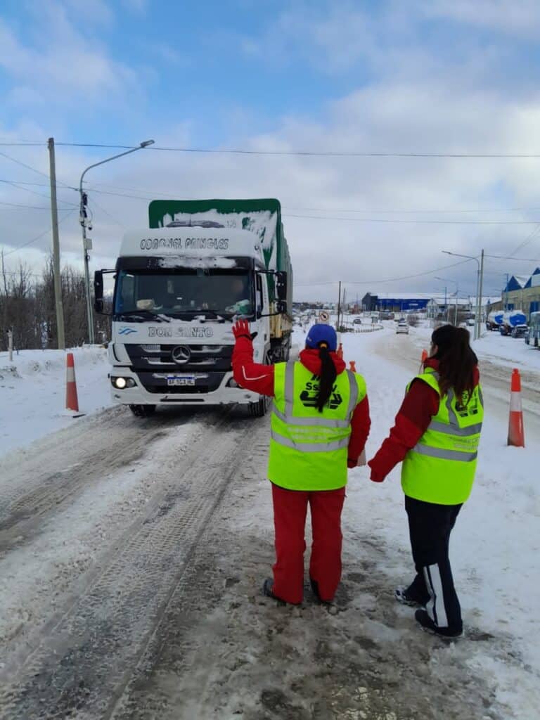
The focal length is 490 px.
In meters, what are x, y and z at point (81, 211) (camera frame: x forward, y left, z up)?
(21.22, 8.21, 6.47)

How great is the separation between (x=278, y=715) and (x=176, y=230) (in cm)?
694

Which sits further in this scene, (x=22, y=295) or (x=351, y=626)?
(x=22, y=295)

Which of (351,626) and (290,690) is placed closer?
(290,690)

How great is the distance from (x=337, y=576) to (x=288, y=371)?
4.22 ft

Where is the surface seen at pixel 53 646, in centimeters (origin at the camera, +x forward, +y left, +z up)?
(254, 113, -149)

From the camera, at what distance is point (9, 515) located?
13.9ft

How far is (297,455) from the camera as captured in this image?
287 centimetres

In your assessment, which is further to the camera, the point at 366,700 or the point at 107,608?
the point at 107,608

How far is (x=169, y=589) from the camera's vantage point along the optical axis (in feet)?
10.2

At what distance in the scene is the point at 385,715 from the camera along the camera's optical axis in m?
2.09

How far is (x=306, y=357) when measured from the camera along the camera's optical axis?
284 cm

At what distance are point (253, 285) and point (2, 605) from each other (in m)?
5.62

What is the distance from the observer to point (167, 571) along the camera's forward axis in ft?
10.9

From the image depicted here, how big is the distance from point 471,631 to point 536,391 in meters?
12.2

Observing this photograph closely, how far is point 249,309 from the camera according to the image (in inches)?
299

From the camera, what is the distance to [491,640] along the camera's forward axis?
2.60m

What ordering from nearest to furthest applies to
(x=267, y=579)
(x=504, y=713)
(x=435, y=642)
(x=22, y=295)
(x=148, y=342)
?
(x=504, y=713) < (x=435, y=642) < (x=267, y=579) < (x=148, y=342) < (x=22, y=295)

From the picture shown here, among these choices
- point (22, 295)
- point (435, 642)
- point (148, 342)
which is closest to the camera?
point (435, 642)

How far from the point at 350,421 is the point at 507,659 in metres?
1.43

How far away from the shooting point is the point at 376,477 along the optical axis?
2686mm

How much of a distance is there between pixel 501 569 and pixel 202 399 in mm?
4943

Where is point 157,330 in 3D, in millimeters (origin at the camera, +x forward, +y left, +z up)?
(7332, 1686, 449)
